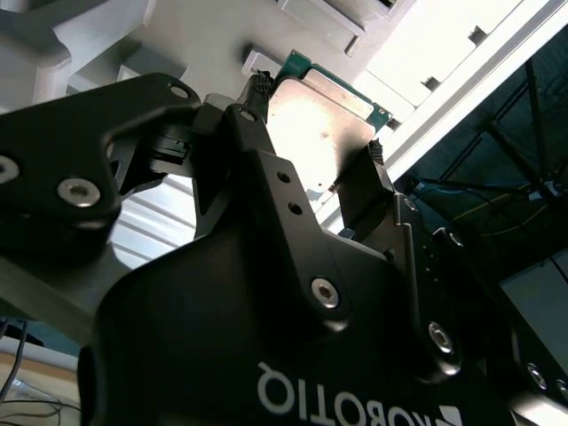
At what distance from the camera does the spot at [96, 62] appear, in inches? Round it. Say it as you would aloud.
ten inches
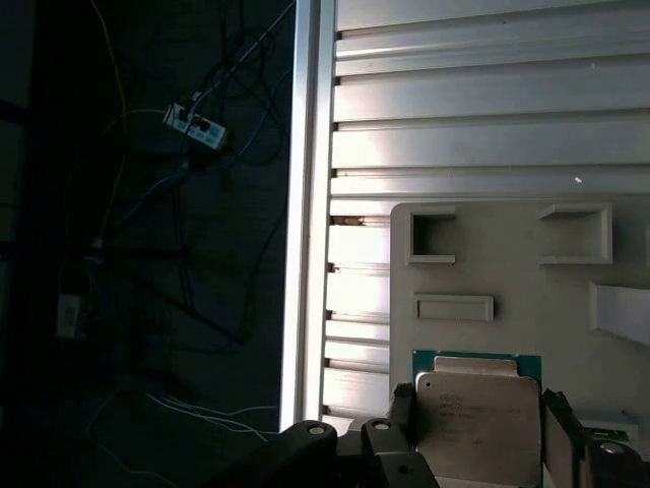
At what distance from the camera does the spot at [210, 187] appear, in inches? Round it. Say it as you would aloud.
forty-seven inches
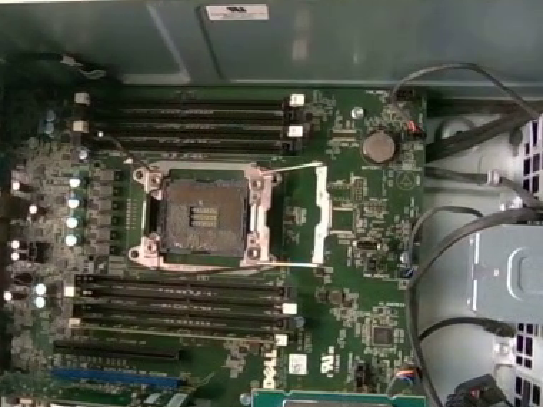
At what distance from the camera does the spot at [482, 159] appear, in inches? Round it. Say it as you would aloud.
sixteen inches
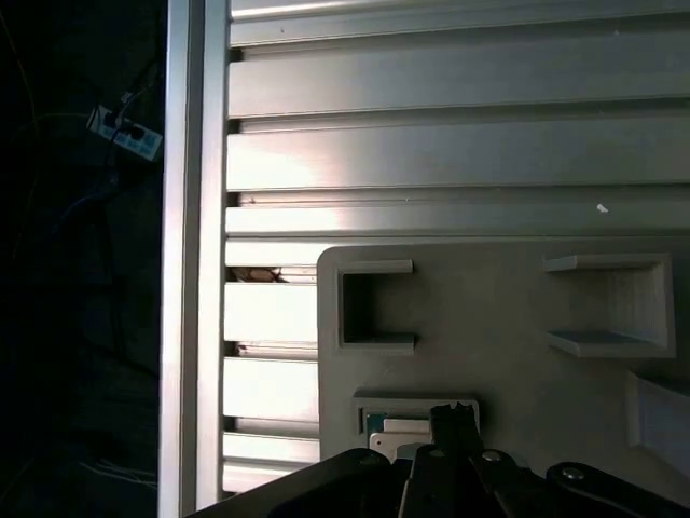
At what distance from the camera does the spot at [286, 176] appear, in inches? Round it. Say it as you would aloud.
nine inches
